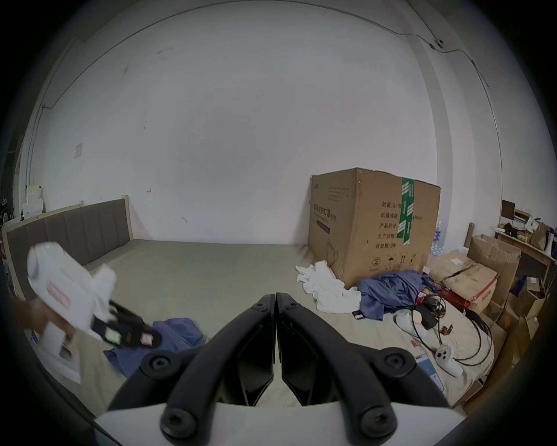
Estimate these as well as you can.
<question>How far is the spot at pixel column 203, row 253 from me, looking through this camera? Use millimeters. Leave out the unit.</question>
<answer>937</answer>
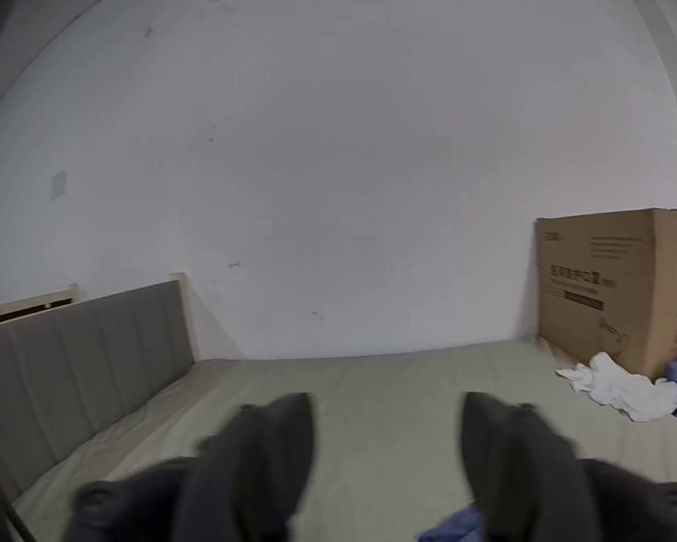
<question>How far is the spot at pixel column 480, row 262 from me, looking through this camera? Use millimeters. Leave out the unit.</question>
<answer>1042</answer>
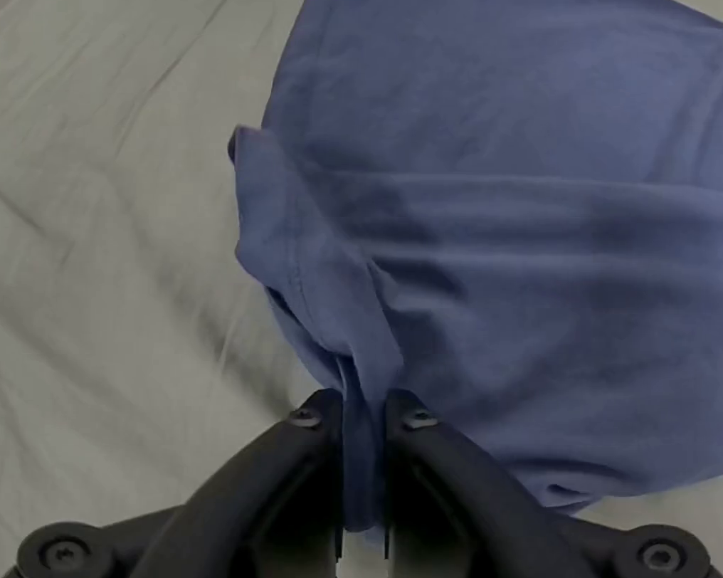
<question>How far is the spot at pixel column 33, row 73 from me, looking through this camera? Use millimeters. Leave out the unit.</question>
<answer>195</answer>
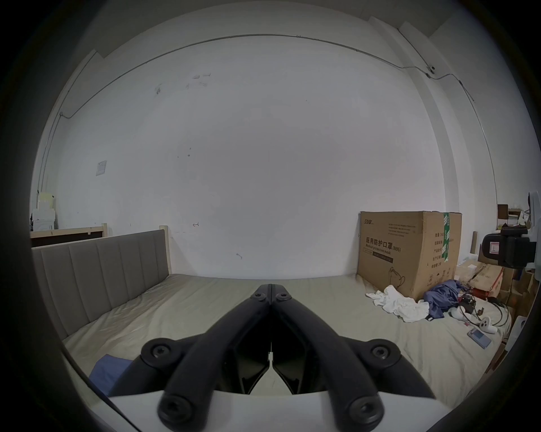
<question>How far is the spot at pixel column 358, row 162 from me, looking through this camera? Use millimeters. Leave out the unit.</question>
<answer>1115</answer>
